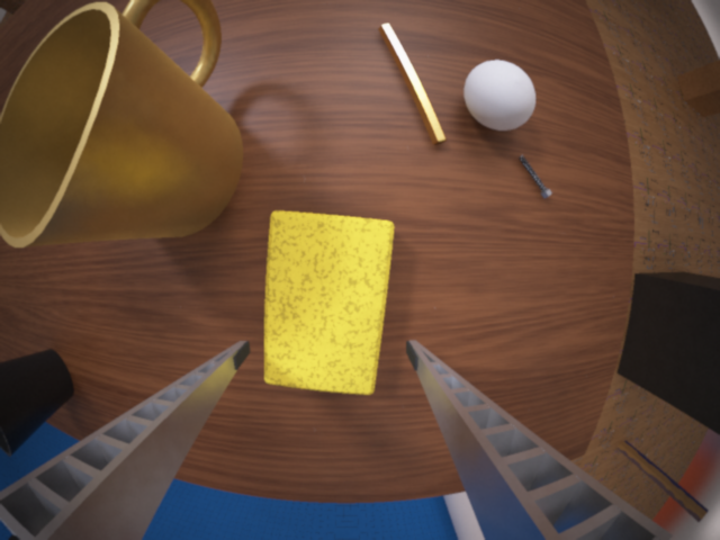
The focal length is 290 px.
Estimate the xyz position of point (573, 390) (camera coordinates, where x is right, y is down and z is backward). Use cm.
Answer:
(16.5, 9.4, -17.0)

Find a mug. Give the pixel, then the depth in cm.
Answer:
[129, 138], 5.8 cm

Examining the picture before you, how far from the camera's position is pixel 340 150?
0.479ft

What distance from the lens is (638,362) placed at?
88.2cm

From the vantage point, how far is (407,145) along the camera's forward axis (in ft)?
0.481

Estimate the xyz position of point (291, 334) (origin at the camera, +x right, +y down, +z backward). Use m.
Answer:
(-0.032, 0.030, -0.132)

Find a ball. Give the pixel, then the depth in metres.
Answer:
[500,95], 0.110 metres

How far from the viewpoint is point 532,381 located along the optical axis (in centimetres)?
16.7

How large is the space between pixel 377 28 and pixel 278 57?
63mm

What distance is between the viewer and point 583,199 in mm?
152

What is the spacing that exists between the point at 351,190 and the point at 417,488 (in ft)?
0.706

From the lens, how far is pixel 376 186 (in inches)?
5.86

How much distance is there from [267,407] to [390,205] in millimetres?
142

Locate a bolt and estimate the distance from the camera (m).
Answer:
(536,178), 0.146 m

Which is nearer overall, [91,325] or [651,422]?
[91,325]

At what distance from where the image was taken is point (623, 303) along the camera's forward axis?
0.535 ft

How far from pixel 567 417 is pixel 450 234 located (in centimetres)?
18.5

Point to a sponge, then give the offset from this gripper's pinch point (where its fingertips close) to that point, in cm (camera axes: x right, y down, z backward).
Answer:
[325,300], offset (0.0, -2.3, 0.2)

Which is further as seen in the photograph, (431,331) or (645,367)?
(645,367)

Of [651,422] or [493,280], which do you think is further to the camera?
[651,422]

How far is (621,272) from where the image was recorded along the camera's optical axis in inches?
6.29
